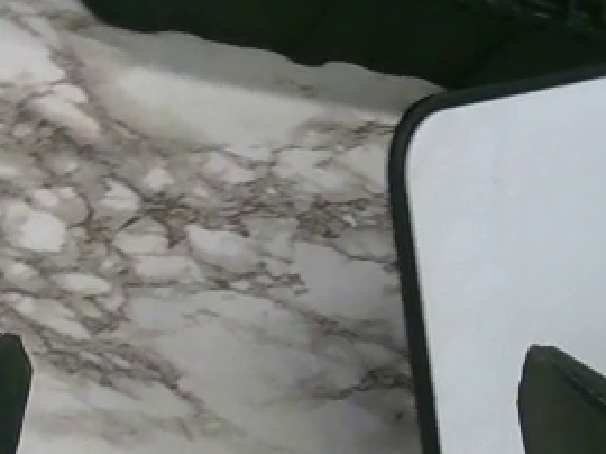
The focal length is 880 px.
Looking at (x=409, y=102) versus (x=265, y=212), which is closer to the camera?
(x=265, y=212)

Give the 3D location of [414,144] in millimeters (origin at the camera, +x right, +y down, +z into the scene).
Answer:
(36, -27, 288)

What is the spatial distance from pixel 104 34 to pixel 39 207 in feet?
0.376

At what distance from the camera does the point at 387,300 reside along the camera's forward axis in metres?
0.480

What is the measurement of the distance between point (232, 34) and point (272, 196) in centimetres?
9.8

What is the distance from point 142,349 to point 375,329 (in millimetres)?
130

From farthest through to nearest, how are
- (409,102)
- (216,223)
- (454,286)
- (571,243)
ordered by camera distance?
1. (409,102)
2. (216,223)
3. (571,243)
4. (454,286)

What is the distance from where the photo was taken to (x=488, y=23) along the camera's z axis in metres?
0.490

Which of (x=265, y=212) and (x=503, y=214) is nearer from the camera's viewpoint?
(x=503, y=214)

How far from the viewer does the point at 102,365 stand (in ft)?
1.272

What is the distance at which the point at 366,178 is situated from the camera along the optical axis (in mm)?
515

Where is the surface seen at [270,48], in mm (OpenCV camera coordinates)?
(-19, -105, 522)

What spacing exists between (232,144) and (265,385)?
0.136m

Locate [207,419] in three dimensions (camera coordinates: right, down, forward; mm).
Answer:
(-44, 88, 399)

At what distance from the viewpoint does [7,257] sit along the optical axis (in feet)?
1.282

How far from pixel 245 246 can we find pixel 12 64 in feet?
0.483

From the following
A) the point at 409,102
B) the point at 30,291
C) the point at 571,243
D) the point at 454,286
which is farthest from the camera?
the point at 409,102

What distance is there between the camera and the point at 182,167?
458 mm

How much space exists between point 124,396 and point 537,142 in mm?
205

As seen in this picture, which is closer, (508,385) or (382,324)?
(508,385)

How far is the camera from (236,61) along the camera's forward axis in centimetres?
50.9

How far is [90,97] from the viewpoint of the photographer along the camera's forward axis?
1.479 ft

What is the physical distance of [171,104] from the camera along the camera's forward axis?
473 millimetres
